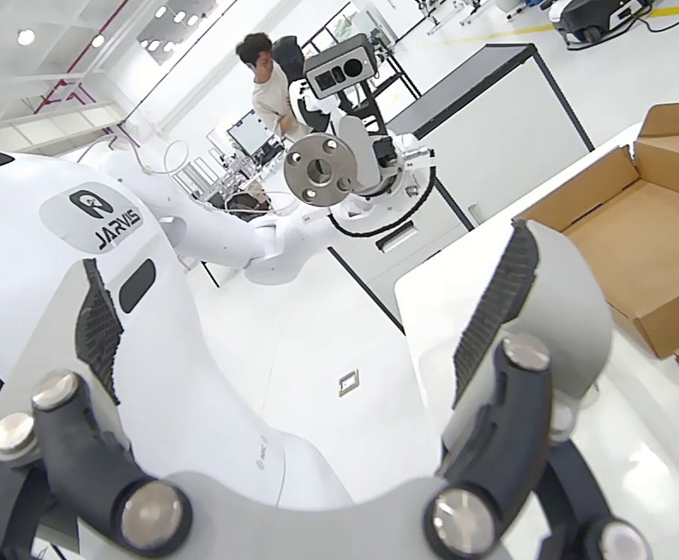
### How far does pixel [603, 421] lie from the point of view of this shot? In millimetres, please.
Roughly 460mm.

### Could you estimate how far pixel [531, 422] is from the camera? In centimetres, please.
Roughly 6.9cm.

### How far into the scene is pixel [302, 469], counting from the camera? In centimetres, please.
Roughly 49.0cm.

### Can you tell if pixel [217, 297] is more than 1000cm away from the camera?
Nope.

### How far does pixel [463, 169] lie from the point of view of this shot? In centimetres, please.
Roughly 113.5cm.

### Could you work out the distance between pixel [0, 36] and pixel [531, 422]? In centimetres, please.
Roughly 601.8cm.

